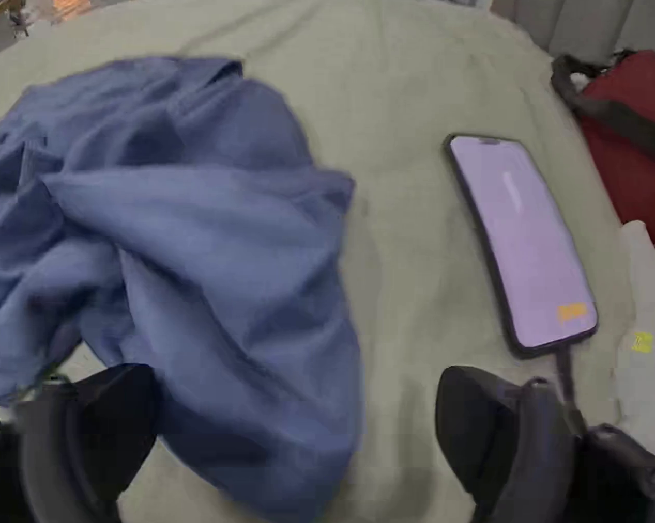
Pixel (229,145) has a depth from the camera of 15.1 centimeters.
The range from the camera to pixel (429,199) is 17.1 centimeters.
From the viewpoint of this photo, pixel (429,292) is 14.2 centimeters away.
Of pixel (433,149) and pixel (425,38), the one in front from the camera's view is pixel (433,149).
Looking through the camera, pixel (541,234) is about 15.9 centimeters away.
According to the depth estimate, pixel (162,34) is 29.1 centimeters from the camera.
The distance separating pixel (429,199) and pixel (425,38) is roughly 30.8 centimeters.
